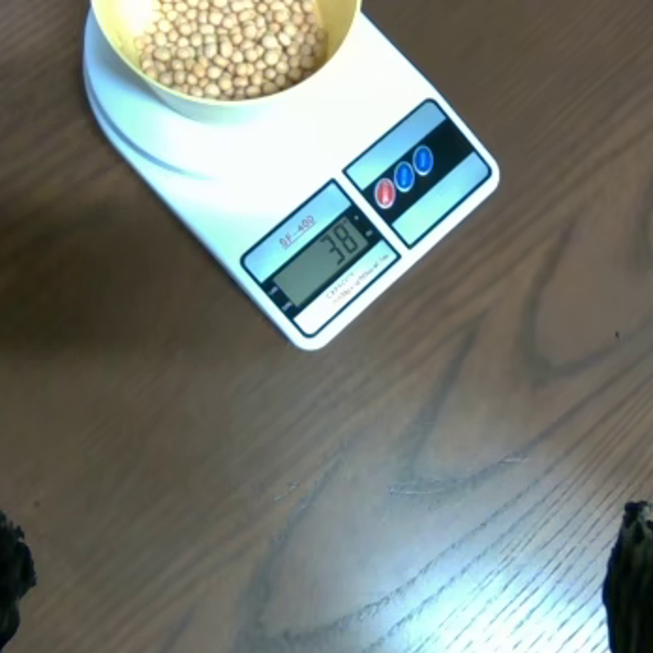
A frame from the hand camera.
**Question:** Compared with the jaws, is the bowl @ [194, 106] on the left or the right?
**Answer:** It's left for the bowl @ [194, 106].

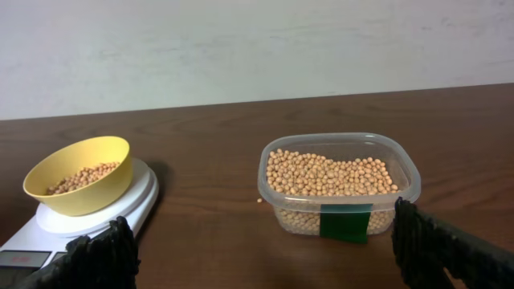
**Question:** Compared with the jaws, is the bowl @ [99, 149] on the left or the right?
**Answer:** It's left for the bowl @ [99, 149].

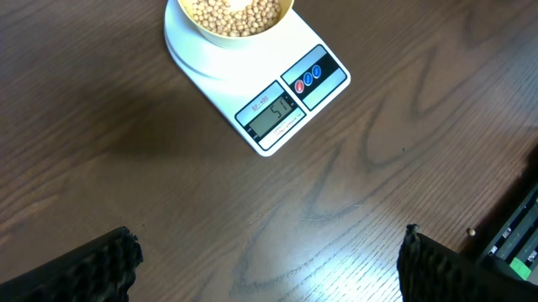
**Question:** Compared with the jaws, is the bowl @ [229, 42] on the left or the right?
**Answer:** It's left for the bowl @ [229, 42].

